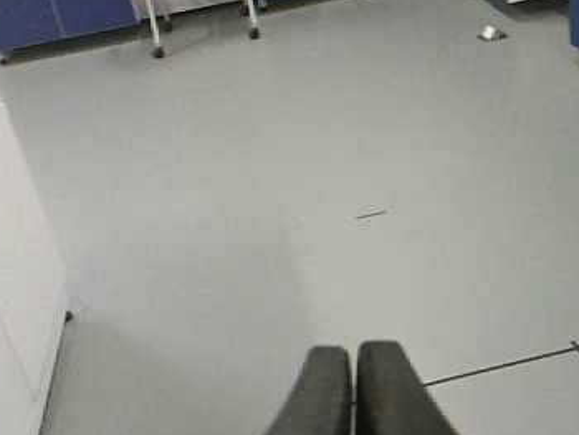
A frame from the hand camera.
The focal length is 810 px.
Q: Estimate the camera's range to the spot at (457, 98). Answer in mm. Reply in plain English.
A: The spot at (457, 98) sits 2862mm from the camera.
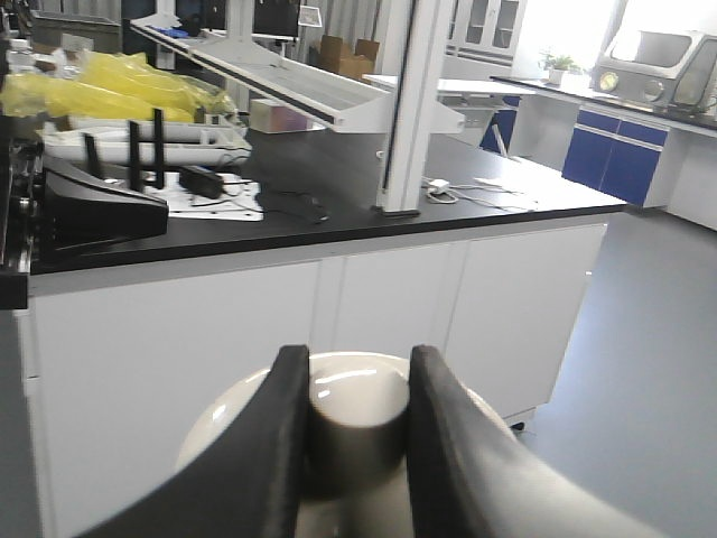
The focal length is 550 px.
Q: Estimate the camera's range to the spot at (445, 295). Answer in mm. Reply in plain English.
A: The spot at (445, 295) sits 1351mm from the camera.
